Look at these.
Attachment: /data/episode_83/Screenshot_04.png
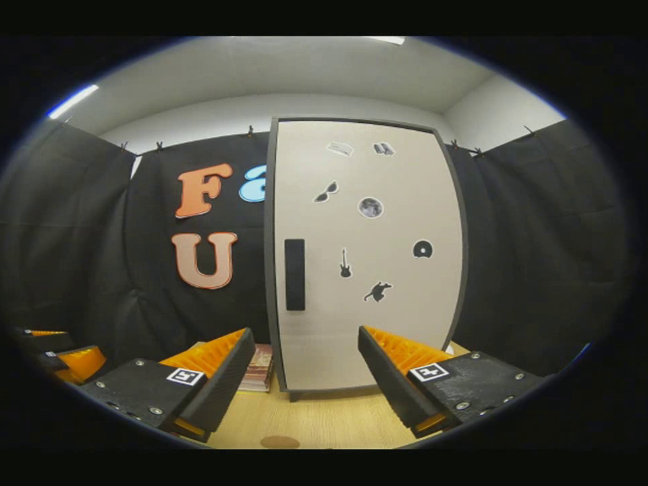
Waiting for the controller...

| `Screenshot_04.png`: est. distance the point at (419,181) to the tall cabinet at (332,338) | 36.6 centimetres |
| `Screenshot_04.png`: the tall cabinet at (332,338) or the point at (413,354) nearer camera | The point at (413,354) |
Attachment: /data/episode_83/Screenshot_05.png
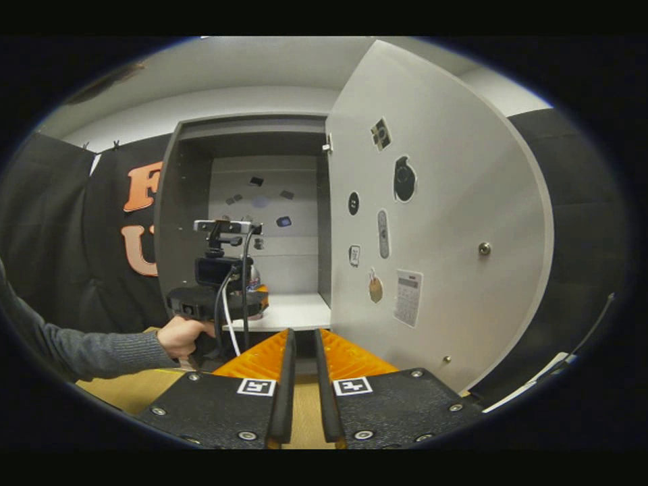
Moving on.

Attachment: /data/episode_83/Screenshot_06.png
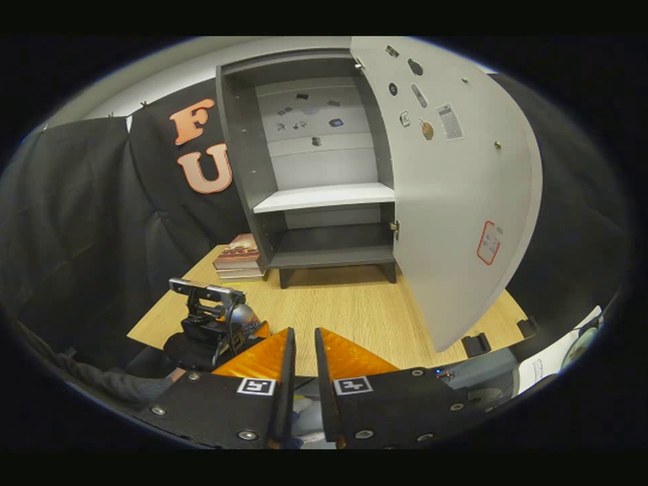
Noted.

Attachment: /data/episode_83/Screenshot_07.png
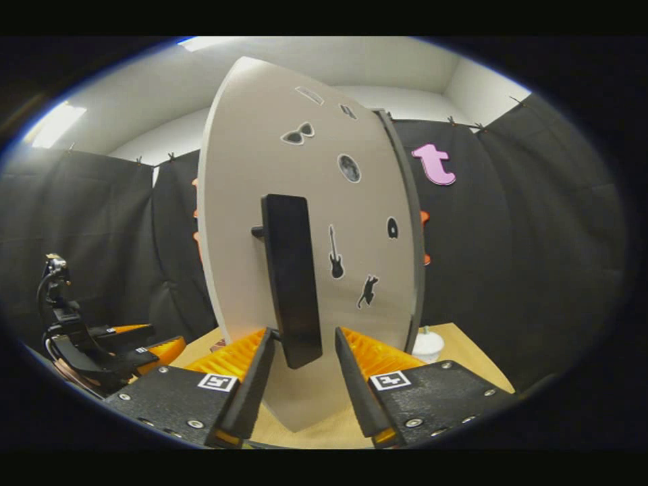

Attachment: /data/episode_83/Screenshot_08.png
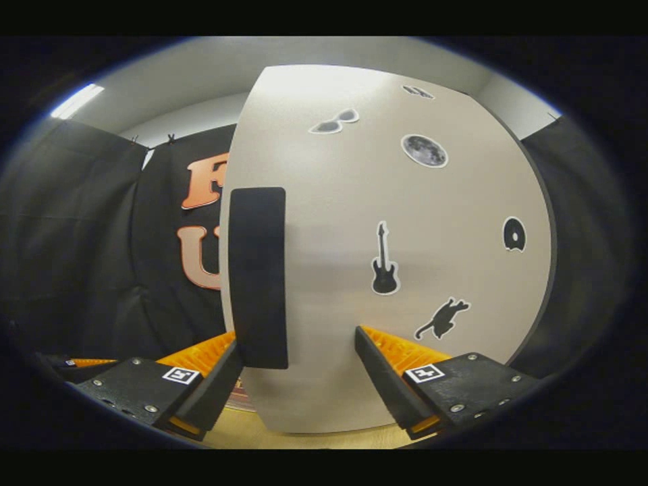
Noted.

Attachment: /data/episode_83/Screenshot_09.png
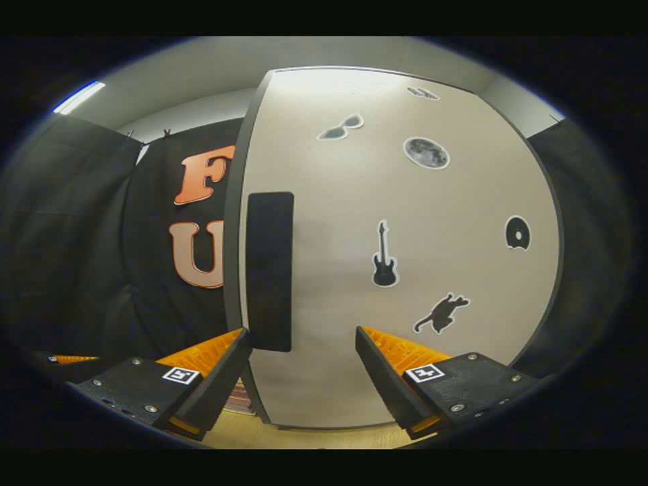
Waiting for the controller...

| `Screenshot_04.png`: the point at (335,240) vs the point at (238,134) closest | The point at (335,240) |
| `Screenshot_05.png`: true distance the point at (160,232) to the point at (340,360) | 45.6 centimetres |
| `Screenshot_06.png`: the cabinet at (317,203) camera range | 54.1 centimetres |
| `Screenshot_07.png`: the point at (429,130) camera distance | 79.5 centimetres |
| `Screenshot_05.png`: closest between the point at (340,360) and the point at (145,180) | The point at (340,360) |
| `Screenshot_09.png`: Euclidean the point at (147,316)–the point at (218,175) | 80.4 centimetres |
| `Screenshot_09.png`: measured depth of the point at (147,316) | 59.8 centimetres |
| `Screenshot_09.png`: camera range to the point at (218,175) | 70.2 centimetres |
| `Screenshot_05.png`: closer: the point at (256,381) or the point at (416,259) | The point at (256,381) |
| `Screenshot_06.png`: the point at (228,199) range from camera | 95.2 centimetres |
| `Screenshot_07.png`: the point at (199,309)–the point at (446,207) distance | 145.5 centimetres |
